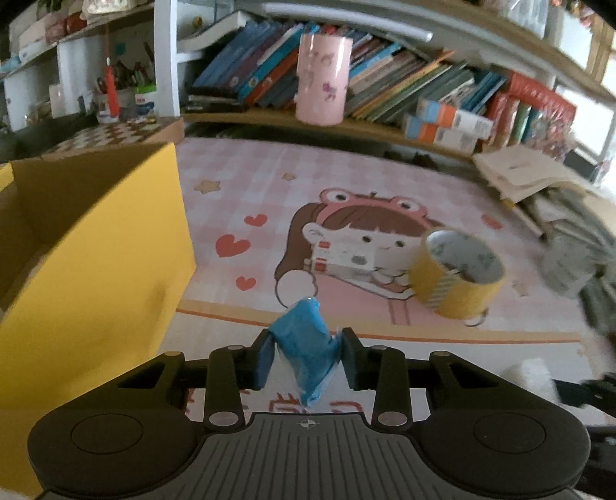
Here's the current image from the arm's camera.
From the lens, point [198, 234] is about 0.278 meters away.
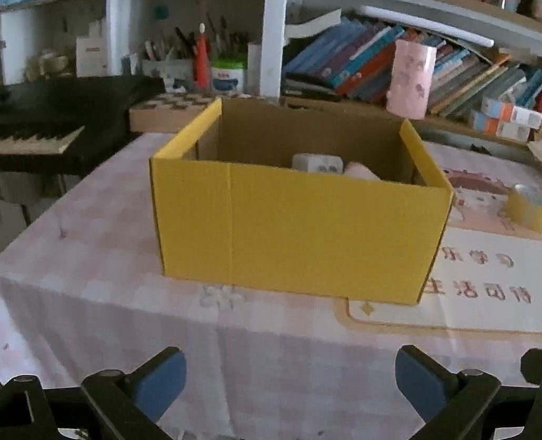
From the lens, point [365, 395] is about 0.324 meters away.
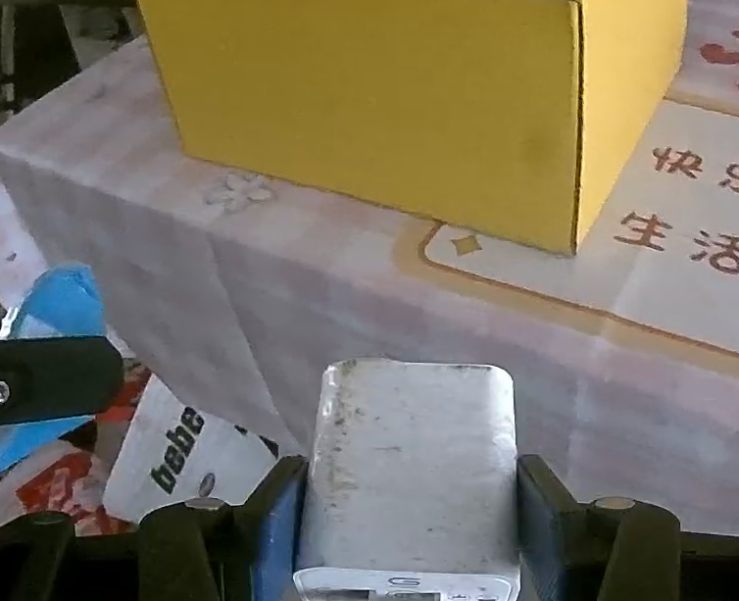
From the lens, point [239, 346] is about 0.428 meters away.
